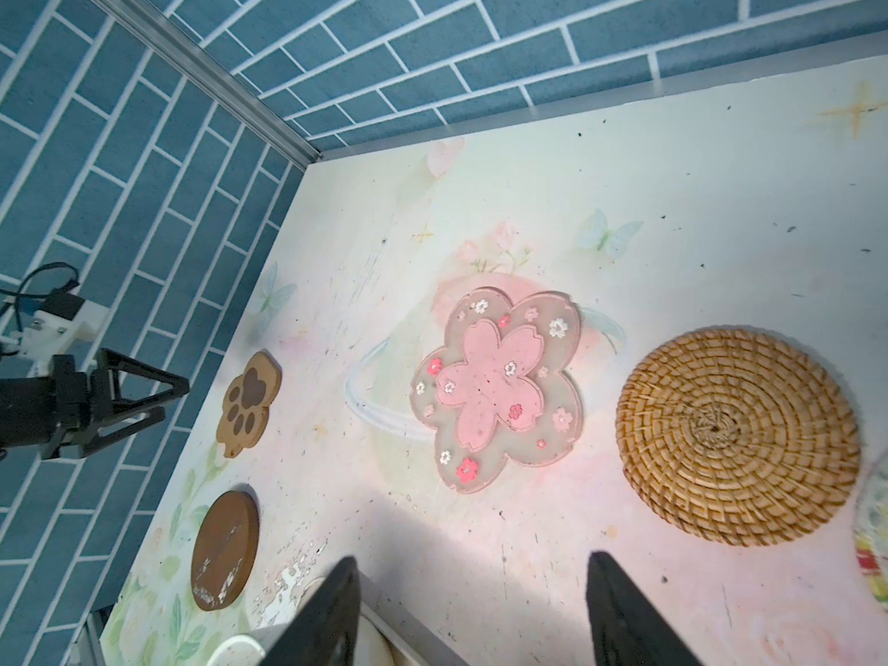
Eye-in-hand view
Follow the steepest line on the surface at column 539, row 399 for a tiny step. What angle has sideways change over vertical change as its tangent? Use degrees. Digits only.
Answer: 89
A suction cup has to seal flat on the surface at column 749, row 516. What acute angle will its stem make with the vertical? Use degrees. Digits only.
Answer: 2
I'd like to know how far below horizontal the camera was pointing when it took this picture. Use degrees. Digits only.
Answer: 47
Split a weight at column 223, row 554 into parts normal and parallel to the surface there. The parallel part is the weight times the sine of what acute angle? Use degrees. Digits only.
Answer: 1
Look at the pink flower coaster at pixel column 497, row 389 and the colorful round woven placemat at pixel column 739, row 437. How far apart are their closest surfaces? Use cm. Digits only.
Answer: 2.5
